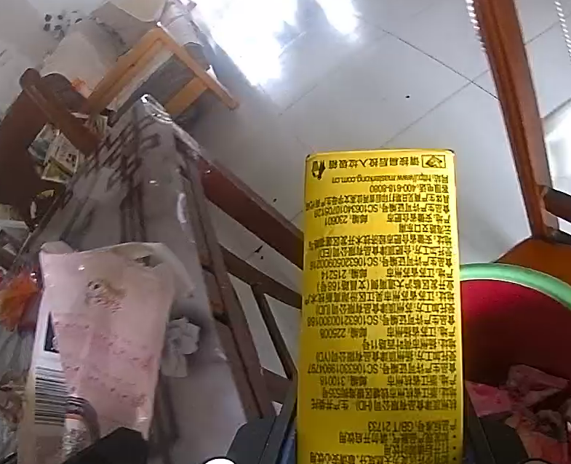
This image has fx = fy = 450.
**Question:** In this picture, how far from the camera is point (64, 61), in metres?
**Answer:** Estimated at 2.264 m.

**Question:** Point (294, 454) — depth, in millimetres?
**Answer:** That's 89 mm.

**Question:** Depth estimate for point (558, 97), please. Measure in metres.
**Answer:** Maybe 1.106 m.

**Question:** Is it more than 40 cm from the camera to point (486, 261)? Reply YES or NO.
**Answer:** YES

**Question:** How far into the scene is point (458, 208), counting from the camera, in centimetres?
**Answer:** The camera is 112.9 cm from point (458, 208).

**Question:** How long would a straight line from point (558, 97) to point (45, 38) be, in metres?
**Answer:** Looks like 3.483 m.

